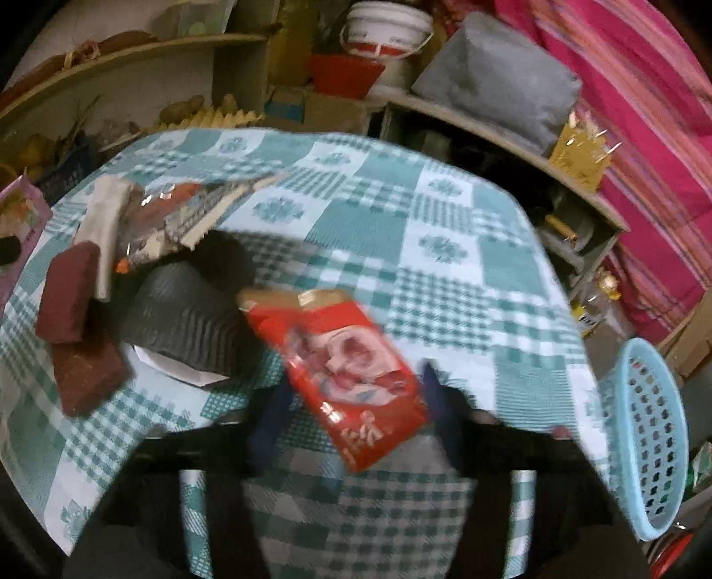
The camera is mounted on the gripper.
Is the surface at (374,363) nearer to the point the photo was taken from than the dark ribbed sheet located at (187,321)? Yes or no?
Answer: no
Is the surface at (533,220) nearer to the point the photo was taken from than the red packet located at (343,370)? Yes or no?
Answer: no
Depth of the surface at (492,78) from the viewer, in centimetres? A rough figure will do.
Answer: 51 cm
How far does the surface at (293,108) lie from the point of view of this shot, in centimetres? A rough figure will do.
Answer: 63 cm
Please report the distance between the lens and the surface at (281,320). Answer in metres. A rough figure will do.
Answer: 0.12 m
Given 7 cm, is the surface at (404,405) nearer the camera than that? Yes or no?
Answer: no
